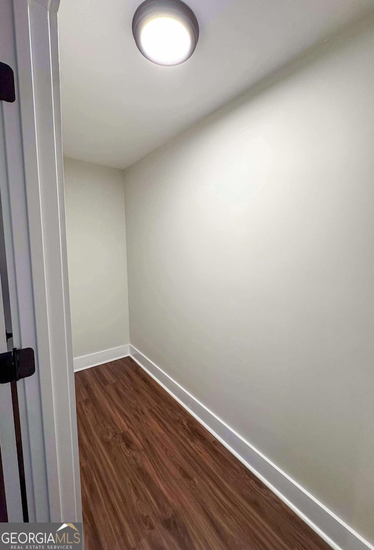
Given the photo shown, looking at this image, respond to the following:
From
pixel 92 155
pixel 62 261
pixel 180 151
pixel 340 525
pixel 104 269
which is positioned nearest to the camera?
pixel 62 261

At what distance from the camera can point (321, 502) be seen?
1256 millimetres

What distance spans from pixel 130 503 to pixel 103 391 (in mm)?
1167

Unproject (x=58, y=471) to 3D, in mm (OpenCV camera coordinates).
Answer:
(-398, 605, 736)

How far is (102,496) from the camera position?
4.63ft

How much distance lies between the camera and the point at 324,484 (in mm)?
1238

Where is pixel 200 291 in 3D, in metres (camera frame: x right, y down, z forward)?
(0.11, 0.13, 1.92)

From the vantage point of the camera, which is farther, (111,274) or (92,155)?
(111,274)

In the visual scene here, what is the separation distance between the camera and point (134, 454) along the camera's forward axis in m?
1.69

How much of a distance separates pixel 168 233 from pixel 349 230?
4.80 ft

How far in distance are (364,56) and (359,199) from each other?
57cm

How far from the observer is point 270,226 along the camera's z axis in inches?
54.7

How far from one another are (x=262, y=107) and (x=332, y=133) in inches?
18.5

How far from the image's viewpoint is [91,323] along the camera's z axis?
113 inches

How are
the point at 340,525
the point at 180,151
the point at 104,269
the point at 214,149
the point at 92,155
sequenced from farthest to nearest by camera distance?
1. the point at 104,269
2. the point at 92,155
3. the point at 180,151
4. the point at 214,149
5. the point at 340,525

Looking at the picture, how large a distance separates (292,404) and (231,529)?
2.33ft

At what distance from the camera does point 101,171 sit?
108 inches

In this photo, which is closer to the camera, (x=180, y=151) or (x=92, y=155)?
(x=180, y=151)

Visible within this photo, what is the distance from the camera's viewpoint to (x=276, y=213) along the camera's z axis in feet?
4.44

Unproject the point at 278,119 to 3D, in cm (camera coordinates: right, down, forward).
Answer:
(50, -85, 130)

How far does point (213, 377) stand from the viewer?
6.21 ft

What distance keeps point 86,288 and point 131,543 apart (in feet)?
7.19
